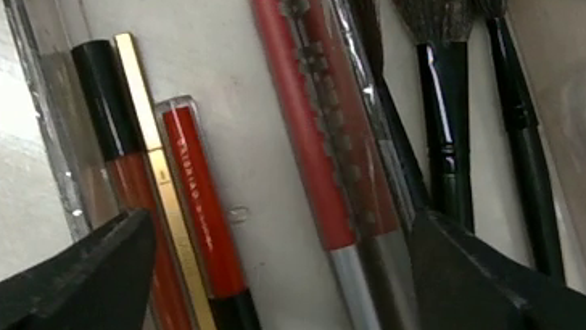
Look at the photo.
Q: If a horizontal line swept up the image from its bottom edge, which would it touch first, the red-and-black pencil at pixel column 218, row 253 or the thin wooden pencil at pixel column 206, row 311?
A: The thin wooden pencil
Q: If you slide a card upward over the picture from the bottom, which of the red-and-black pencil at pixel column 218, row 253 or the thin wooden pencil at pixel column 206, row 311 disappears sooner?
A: The thin wooden pencil
